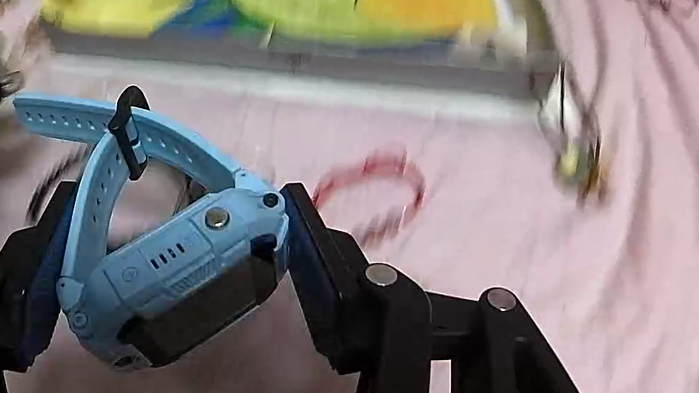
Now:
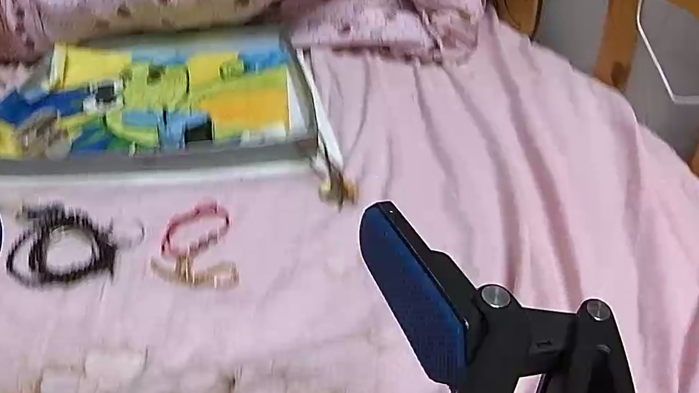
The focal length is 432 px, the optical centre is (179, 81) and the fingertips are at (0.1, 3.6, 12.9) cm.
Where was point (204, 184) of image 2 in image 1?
[378, 114]
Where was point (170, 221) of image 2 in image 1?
[323, 177]
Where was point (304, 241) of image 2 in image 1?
[537, 253]
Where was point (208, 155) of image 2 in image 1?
[388, 68]
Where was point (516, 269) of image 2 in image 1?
out of view
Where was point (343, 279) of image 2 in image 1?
[587, 334]
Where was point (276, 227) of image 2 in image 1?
[495, 218]
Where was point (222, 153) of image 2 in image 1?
[410, 68]
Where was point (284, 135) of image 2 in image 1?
[500, 58]
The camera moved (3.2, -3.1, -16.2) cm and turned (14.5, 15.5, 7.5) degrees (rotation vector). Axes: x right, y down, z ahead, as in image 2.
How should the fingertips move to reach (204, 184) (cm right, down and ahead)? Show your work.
In image 1: (378, 114)
Lens distortion: too large to triangulate
Estimated depth ~ 38.5 cm
Right of the camera ~ 2.2 cm
Down from the camera ~ 9.4 cm
Offset = (right, down, depth) - fingertips = (2.2, 9.4, 38.5) - (0.1, 3.6, 12.9) = (2.1, 5.8, 25.6) cm
Between the fingers? no
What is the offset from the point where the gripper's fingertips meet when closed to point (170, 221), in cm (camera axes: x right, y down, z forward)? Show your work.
In image 1: (323, 177)
Lens distortion: too large to triangulate
Estimated depth ~ 35.0 cm
Right of the camera ~ -0.8 cm
Down from the camera ~ 11.8 cm
Offset = (right, down, depth) - fingertips = (-0.8, 11.8, 35.0) - (0.1, 3.6, 12.9) = (-0.9, 8.2, 22.1) cm
Between the fingers? no
